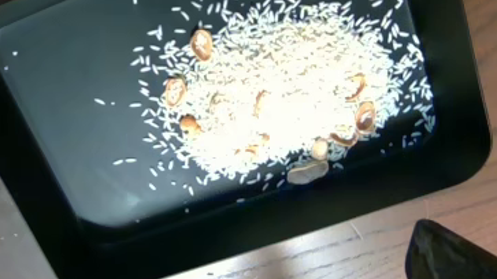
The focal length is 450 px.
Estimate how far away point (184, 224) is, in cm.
30.8
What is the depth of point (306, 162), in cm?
29.2
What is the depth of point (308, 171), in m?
0.29
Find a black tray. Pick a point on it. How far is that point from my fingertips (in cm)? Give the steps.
Where the fingertips would meet: at (188, 258), depth ~ 9.5 cm
Black tray: at (30, 67), depth ~ 27.9 cm
Forward = object depth - fingertip depth = 27.9 - 9.5 = 18.4 cm
Right of the fingertips ~ -9.9 cm
Down from the fingertips ~ -5.2 cm
Straight-line distance = sqrt(forward**2 + right**2 + down**2) = sqrt(18.4**2 + (-9.9)**2 + (-5.2)**2) = 21.5 cm
